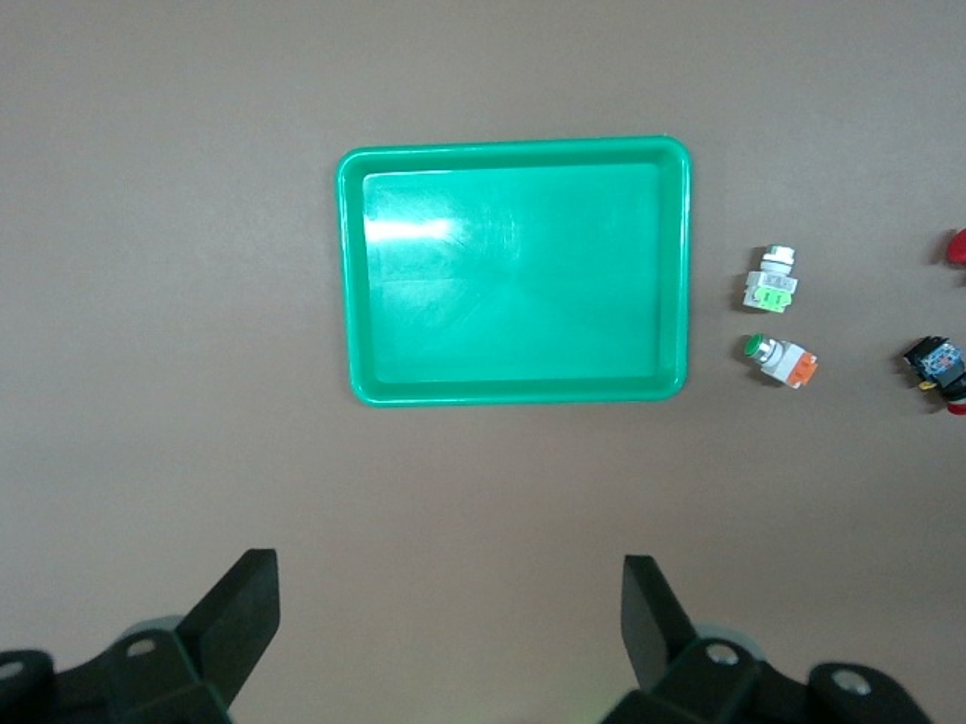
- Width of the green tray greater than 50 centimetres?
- No.
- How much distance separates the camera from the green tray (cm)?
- 55.0 centimetres or so.
